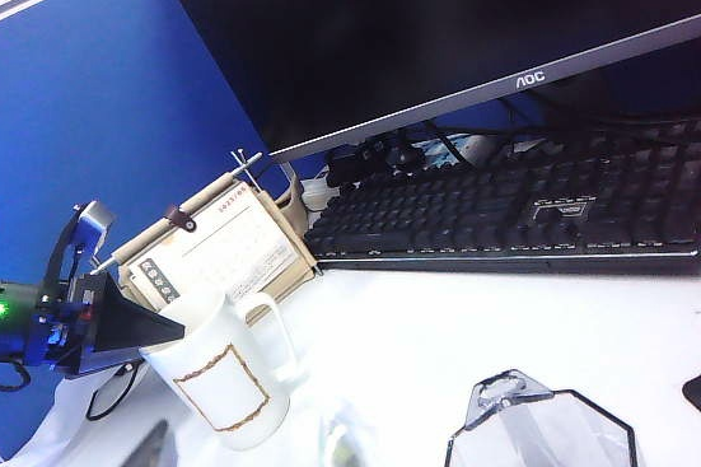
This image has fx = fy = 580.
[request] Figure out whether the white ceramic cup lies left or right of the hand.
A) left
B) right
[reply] A
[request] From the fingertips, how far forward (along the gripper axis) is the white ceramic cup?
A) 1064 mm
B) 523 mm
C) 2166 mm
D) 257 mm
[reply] D
